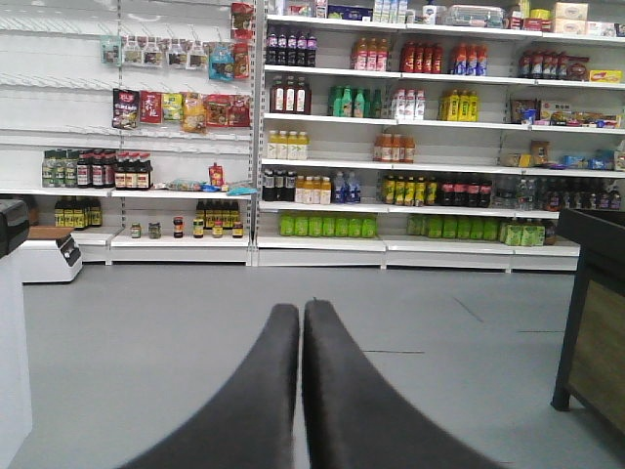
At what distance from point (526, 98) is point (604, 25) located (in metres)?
0.620

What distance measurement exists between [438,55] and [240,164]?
5.004 feet

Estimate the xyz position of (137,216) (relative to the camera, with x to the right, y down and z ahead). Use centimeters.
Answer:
(-116.6, 1.9, 342.5)

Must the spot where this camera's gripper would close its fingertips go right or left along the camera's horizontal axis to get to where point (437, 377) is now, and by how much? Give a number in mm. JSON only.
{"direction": "right", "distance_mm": 542}

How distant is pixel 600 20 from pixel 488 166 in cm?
124.3

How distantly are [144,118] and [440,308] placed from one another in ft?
7.366

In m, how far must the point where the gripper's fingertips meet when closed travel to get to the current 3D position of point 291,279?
2.886

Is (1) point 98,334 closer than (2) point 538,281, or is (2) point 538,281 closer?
(1) point 98,334

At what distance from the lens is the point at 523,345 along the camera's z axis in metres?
2.283

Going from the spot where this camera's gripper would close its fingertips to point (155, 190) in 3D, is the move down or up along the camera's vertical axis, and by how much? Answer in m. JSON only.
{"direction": "up", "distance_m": 0.184}

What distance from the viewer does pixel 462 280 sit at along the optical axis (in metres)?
3.137

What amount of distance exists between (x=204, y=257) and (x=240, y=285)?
43.9 centimetres

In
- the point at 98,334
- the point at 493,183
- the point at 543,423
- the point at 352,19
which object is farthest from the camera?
the point at 493,183

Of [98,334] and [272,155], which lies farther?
[272,155]

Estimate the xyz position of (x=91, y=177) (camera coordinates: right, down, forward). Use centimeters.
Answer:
(-135.6, -23.4, 312.5)

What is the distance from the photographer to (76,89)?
3.220 m

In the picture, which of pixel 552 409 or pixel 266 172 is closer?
pixel 552 409

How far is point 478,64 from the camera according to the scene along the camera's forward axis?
3.182 m

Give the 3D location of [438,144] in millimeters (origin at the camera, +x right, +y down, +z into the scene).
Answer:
(992, -507, 3535)

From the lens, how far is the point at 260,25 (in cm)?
326.7

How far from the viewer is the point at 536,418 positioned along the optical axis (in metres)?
1.720

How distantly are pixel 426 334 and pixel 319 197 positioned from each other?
1.224m

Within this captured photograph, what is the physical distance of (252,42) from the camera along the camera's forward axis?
10.778ft

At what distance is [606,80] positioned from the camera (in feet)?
10.695

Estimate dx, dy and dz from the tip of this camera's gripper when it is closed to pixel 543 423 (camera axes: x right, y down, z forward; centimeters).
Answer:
(83.3, 69.7, 157.5)

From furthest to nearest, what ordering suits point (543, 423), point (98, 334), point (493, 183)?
point (493, 183) → point (98, 334) → point (543, 423)

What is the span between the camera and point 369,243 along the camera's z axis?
3325mm
